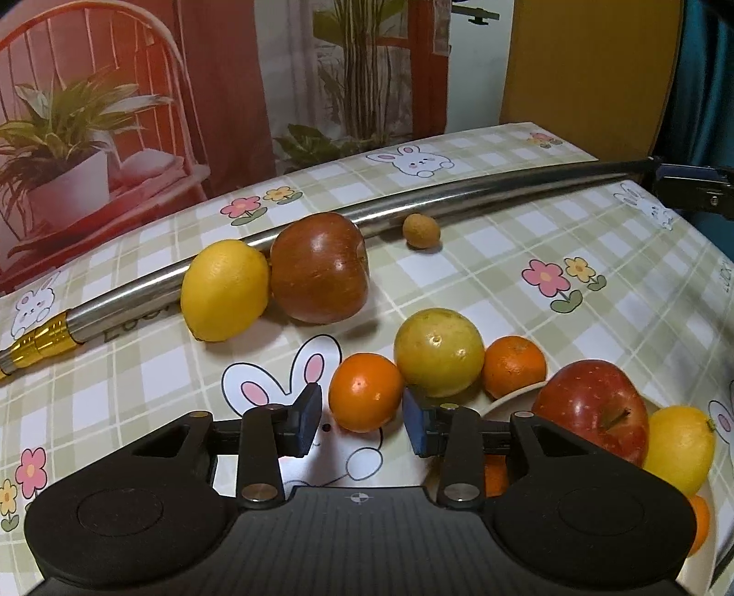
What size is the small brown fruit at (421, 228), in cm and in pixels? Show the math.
Actual size ~ 2.6 cm
Edges: (421, 214), (421, 249)
Size in pixels = 249 - 214 = 35 px
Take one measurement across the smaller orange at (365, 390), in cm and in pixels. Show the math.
Actual size ~ 3.8 cm
Edges: (353, 431), (377, 354)
Size in pixels = sqrt((377 - 353)**2 + (431 - 354)**2) = 81 px
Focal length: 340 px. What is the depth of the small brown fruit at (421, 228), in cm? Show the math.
Depth = focal length * actual size / size in pixels = 340 * 2.6 / 35 = 25.3 cm
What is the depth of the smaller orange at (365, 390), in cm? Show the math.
Depth = focal length * actual size / size in pixels = 340 * 3.8 / 81 = 16.0 cm
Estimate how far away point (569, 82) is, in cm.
39.7
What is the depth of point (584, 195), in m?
0.320
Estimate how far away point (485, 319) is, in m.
0.211
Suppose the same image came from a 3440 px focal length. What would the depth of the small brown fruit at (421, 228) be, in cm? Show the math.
Depth = focal length * actual size / size in pixels = 3440 * 2.6 / 35 = 255.5 cm
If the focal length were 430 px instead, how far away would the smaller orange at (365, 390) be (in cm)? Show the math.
Depth = focal length * actual size / size in pixels = 430 * 3.8 / 81 = 20.2 cm
